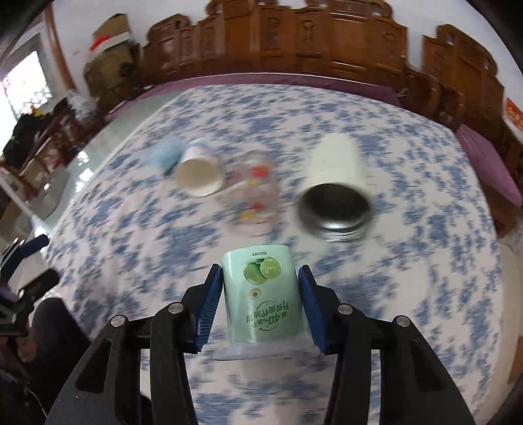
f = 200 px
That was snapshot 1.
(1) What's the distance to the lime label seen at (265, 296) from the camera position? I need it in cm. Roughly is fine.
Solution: Around 10 centimeters
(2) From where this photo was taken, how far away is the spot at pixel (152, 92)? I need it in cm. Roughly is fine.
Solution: Around 118 centimeters
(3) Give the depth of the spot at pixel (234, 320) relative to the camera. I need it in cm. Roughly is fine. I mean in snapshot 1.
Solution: Around 10 centimeters
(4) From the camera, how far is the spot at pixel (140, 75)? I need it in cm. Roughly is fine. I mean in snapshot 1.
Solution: Around 129 centimeters
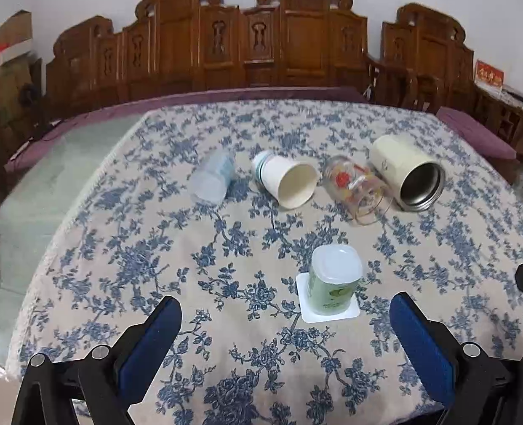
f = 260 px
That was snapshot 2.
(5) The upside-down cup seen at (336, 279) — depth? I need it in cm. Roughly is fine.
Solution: Around 21 centimeters
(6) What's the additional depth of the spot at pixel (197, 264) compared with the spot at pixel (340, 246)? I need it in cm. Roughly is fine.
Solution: Around 6 centimeters
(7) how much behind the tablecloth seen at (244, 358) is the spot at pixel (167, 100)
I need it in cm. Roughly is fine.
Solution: Around 100 centimeters
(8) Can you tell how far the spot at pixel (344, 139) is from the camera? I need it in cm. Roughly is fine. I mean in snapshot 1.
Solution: Around 24 centimeters
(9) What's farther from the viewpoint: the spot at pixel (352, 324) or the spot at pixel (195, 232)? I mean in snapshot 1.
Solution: The spot at pixel (195, 232)
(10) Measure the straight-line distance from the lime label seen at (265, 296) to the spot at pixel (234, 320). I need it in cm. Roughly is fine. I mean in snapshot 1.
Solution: Around 2 centimeters
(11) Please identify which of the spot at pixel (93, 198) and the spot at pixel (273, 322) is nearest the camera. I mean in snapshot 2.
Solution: The spot at pixel (273, 322)
